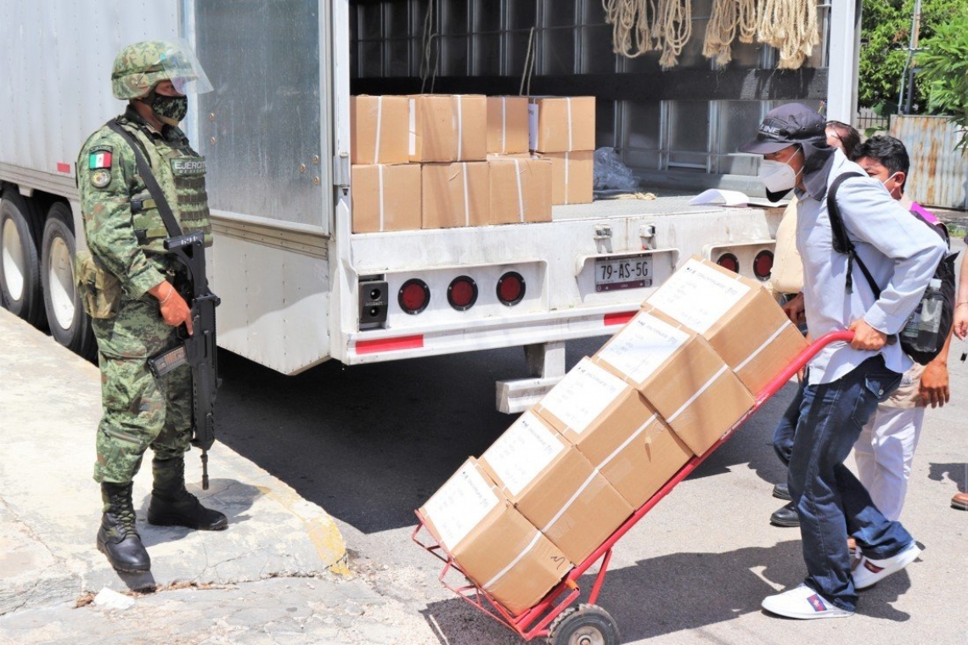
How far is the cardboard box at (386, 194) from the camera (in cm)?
486.7
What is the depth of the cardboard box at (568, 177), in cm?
626.2
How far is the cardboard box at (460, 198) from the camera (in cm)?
510.5
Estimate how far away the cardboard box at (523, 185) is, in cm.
526.6
